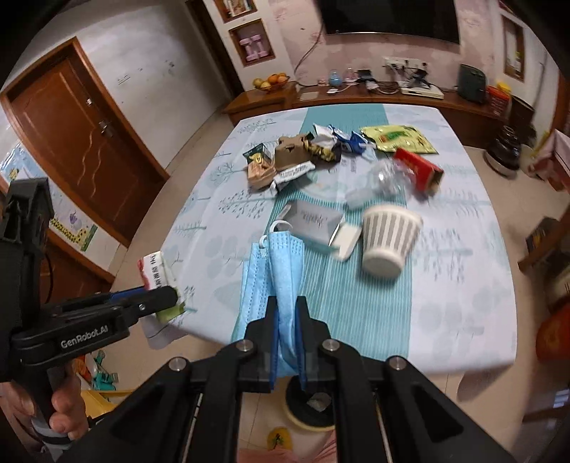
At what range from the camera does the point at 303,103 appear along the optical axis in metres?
1.31

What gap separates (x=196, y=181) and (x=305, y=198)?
1710mm

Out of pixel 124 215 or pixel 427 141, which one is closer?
pixel 427 141

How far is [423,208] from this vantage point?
0.29 m

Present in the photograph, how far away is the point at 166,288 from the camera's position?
0.509 feet

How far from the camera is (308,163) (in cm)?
37.6

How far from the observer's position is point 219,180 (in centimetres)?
47.9

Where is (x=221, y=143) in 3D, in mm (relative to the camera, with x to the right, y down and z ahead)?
(-682, -1079, 2058)

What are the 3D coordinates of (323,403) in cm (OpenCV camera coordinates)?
(14.2, 60.2, 66.2)

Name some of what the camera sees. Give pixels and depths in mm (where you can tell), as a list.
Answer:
- crushed clear bottle (385, 180)
- wooden sideboard (356, 100)
- folded blue face mask (281, 264)
- red box (419, 169): 281 mm
- brown door (82, 142)
- grey-teal box (314, 221): 311 mm

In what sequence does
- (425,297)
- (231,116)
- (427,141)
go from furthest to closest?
(231,116), (427,141), (425,297)

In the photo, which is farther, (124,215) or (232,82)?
(232,82)

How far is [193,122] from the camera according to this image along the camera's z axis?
2.30 metres

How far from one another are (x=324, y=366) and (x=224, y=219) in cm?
37.2

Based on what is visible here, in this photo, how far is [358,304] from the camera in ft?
0.83

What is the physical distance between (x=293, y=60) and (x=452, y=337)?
1.96 meters

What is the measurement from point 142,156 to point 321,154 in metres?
2.15

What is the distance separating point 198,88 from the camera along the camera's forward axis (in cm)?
220.2
